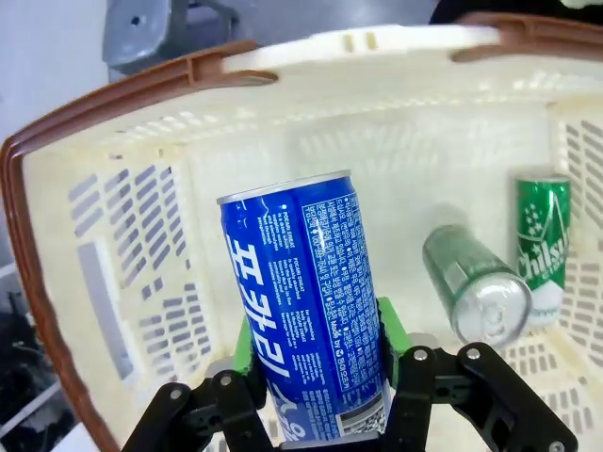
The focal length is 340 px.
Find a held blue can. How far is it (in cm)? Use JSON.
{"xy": [304, 302], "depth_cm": 11.4}
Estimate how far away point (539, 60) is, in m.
0.096
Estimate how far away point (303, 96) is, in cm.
17.3
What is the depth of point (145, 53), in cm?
82.1
